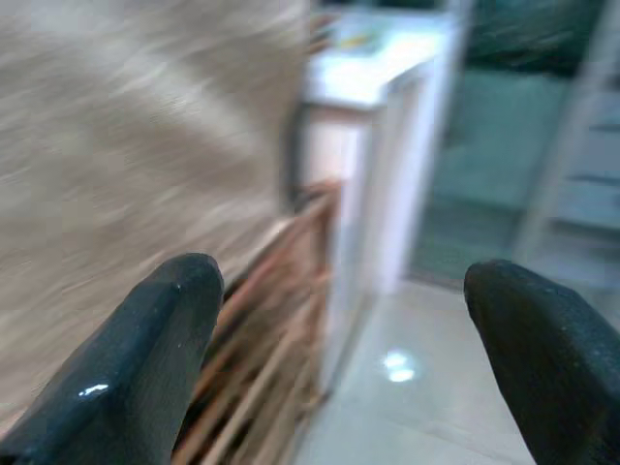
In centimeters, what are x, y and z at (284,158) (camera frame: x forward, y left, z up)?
(38.8, 2.7, 7.1)

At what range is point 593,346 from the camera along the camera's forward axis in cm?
6.2

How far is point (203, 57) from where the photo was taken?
24.4 cm

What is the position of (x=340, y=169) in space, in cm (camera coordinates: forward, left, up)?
(64.0, -4.5, 10.0)

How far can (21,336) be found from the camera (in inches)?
7.48

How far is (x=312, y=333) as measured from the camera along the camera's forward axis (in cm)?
73.5

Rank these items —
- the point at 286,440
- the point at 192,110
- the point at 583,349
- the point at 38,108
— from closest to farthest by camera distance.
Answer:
the point at 583,349 → the point at 38,108 → the point at 192,110 → the point at 286,440

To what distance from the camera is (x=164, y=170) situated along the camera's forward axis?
23.7cm

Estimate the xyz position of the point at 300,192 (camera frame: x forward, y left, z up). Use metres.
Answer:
(0.455, 0.013, 0.045)

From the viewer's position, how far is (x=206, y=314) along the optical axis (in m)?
0.091

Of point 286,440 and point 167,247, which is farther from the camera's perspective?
point 286,440

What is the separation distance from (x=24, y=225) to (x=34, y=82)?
0.200 feet

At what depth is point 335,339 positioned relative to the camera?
0.863 meters

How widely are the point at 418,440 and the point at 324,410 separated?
8.64 inches

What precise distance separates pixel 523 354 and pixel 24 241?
199mm

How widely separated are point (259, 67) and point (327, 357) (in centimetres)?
70.0

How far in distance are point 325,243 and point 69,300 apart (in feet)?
1.656

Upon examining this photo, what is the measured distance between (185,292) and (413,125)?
91.1cm

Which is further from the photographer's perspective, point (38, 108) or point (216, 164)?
point (216, 164)

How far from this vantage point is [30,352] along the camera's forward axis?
0.195 metres

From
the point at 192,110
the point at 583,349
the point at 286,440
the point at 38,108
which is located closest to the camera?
the point at 583,349

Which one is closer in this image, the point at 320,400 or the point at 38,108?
the point at 38,108

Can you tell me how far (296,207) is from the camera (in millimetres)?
457
